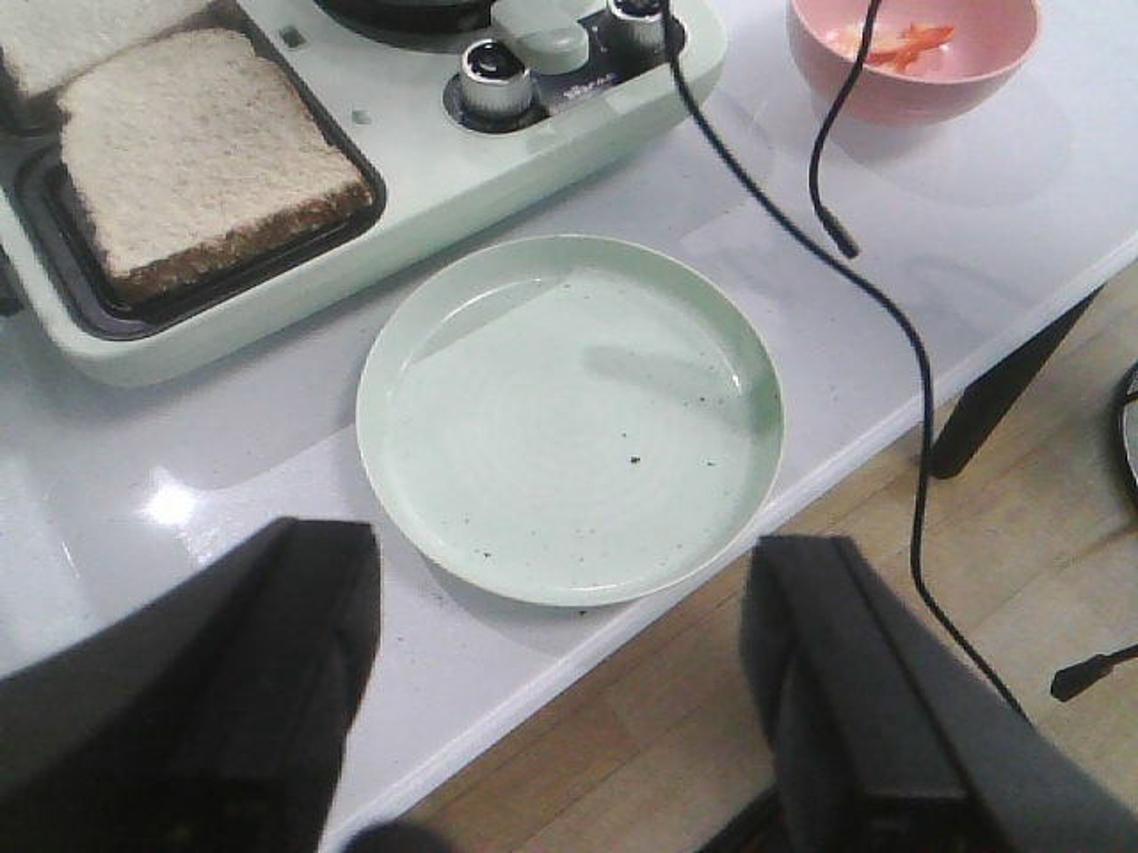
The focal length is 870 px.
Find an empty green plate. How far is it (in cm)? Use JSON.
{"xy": [569, 418], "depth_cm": 39.2}
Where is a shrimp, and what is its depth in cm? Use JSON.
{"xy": [911, 39], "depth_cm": 50.1}
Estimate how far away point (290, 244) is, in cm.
36.7
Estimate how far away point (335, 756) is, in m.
0.096
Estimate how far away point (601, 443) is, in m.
0.386
